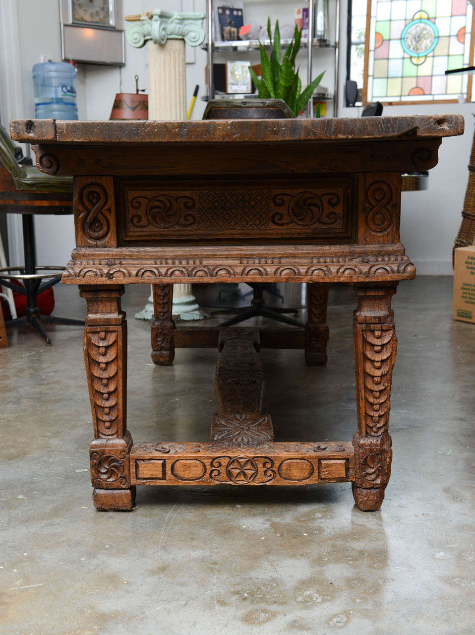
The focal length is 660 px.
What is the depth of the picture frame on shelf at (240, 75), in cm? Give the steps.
Edges: (238, 61), (238, 94)
Physical span ≈ 28.5 cm
Span in pixels = 94 - 61 = 33 px
Distance from the camera = focal length × physical span / span in pixels = 660 × 28.5 / 33 = 570.0 cm
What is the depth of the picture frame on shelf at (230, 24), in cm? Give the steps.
Edges: (230, 5), (230, 41)
Physical span ≈ 30.1 cm
Span in pixels = 41 - 5 = 36 px
Distance from the camera = focal length × physical span / span in pixels = 660 × 30.1 / 36 = 551.8 cm
